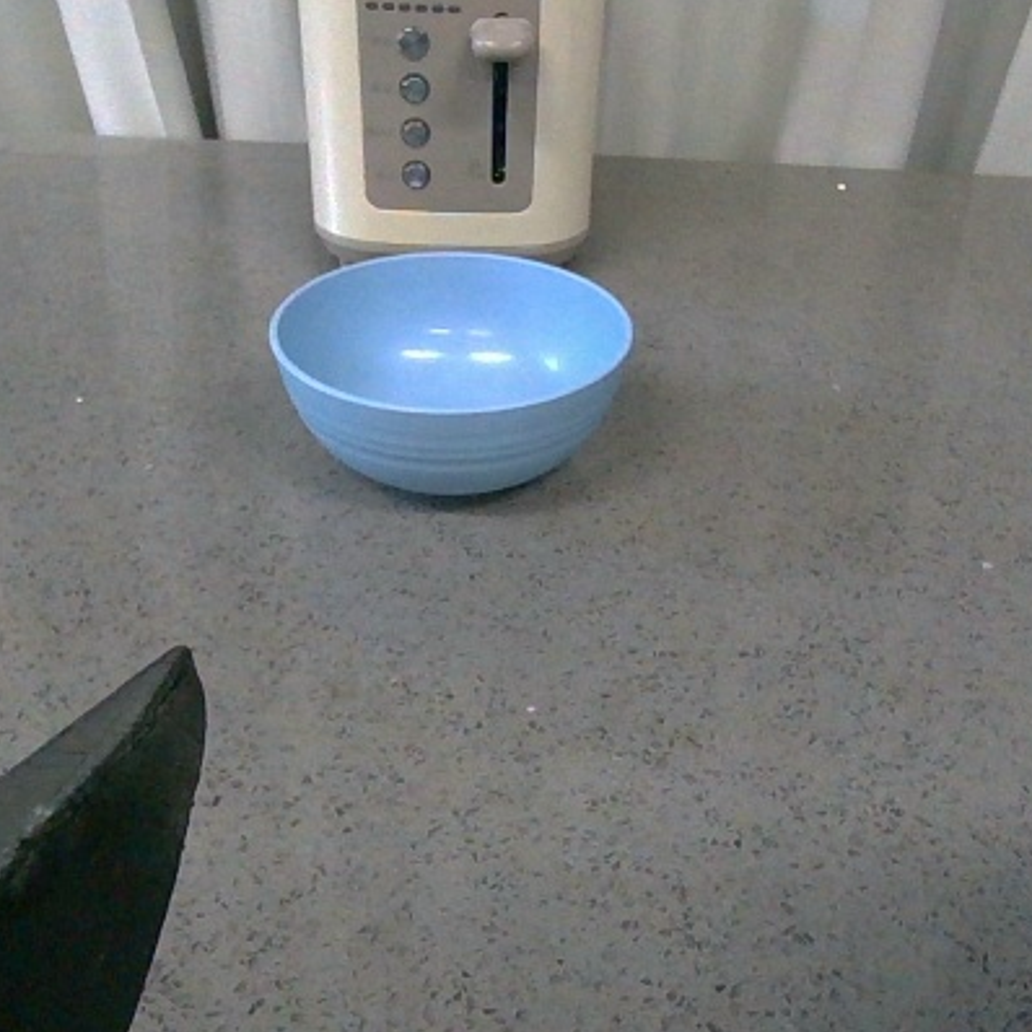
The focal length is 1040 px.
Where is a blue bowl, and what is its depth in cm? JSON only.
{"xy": [452, 374], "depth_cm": 45.5}
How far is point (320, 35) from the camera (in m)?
0.493
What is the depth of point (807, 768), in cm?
28.6
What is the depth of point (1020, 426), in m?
0.452
